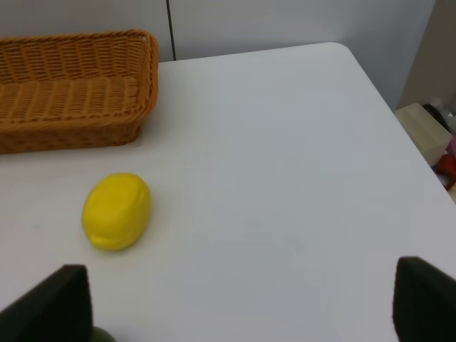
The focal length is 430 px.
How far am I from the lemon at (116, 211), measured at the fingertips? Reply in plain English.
That's about 302 millimetres.
